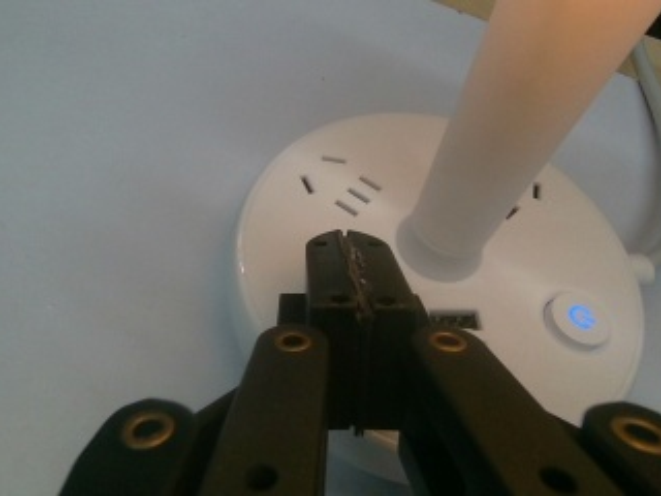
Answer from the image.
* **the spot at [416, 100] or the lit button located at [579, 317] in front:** the lit button located at [579, 317]
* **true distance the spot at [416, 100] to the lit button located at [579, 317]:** 5 inches
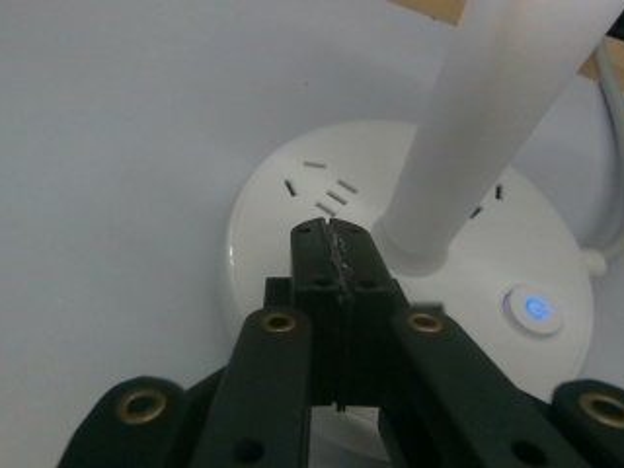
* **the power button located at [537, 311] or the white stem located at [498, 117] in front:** the white stem
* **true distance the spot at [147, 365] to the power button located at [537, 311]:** 5 inches
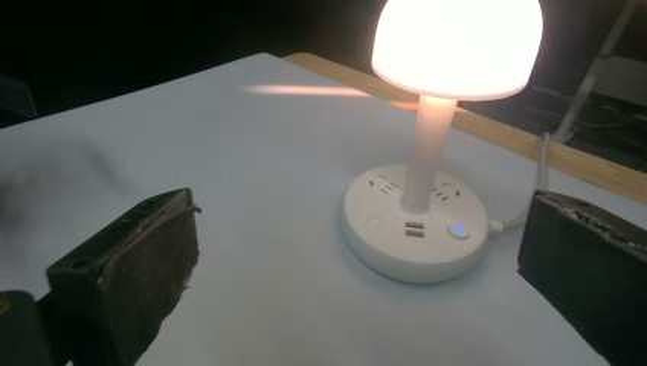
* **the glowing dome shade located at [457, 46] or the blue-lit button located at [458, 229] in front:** the glowing dome shade
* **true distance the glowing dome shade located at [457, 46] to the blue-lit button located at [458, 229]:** 5 inches
